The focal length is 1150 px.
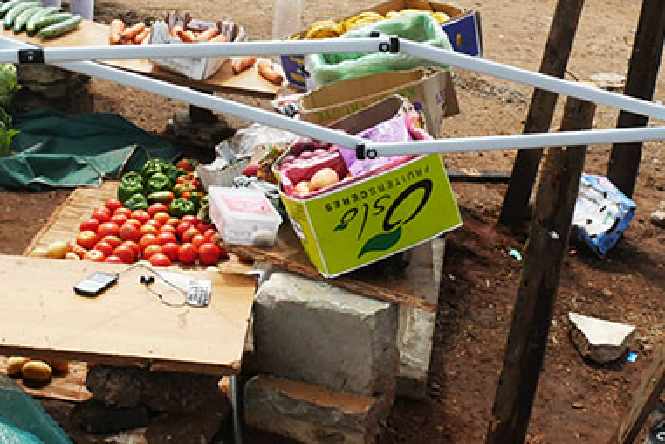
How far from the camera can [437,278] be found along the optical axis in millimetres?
4708

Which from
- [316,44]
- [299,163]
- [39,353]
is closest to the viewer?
[316,44]

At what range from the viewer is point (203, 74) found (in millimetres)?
6352

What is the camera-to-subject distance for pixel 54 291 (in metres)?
4.34

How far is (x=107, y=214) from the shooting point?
206 inches

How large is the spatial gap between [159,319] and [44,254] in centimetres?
109

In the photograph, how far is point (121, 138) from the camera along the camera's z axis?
6.91m

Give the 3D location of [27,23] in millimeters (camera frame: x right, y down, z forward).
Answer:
(-1876, -1212, 6853)

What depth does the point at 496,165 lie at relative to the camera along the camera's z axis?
7406 mm

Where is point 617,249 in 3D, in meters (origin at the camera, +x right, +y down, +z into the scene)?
(1.52, 0.14, 6.32)

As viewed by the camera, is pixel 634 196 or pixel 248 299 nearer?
pixel 248 299

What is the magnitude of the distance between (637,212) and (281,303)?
3196 millimetres

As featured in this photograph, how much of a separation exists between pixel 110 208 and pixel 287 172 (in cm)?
100

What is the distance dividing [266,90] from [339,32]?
64 centimetres

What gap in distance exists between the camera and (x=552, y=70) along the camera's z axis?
5.54m

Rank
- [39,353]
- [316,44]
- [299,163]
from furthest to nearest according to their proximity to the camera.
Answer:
[299,163] → [39,353] → [316,44]

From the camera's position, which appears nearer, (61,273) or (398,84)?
(61,273)

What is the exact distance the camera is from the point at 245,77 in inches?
261

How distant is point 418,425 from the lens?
15.2ft

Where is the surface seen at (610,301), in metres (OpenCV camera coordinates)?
(1.34, 0.38, 5.76)

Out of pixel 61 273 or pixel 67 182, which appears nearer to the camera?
pixel 61 273

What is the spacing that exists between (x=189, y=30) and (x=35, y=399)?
301 centimetres

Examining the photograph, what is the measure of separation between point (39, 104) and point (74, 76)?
0.29 metres
